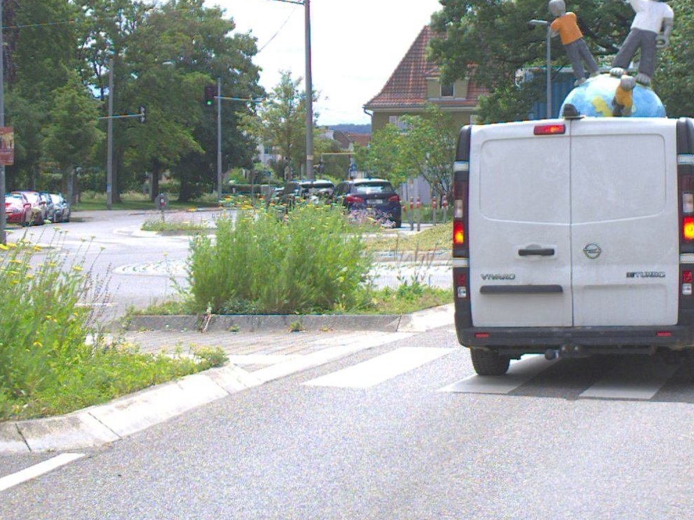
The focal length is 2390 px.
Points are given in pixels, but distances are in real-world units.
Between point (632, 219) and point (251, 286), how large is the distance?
799 centimetres

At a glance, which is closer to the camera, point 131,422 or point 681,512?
point 681,512

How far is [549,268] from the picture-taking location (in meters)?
16.8

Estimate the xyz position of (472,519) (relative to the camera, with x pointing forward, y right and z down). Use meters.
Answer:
(10.73, 0.56, 1.16)

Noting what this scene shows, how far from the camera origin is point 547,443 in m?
13.8

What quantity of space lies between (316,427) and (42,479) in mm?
2956

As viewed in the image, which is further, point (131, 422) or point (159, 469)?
point (131, 422)

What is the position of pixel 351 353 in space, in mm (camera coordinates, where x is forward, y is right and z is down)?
(19883, 34, 774)

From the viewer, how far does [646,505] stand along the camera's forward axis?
11524 millimetres

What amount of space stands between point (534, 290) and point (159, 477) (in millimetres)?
5343

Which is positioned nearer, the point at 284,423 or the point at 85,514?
the point at 85,514

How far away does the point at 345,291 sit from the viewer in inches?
949

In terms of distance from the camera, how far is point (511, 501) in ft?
37.3

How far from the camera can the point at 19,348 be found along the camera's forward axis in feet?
45.9

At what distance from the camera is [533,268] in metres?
16.9

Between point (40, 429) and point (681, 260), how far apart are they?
5.50 meters

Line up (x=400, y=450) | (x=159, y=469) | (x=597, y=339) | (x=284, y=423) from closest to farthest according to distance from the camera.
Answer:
1. (x=159, y=469)
2. (x=400, y=450)
3. (x=284, y=423)
4. (x=597, y=339)

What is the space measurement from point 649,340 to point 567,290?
681mm

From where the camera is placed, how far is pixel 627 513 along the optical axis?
11.2m

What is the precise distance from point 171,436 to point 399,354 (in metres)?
6.53

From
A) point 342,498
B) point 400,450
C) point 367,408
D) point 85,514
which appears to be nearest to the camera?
point 85,514

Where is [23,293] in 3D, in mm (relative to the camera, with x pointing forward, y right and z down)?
(14473, -1969, 199)

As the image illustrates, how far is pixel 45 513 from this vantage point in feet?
34.9
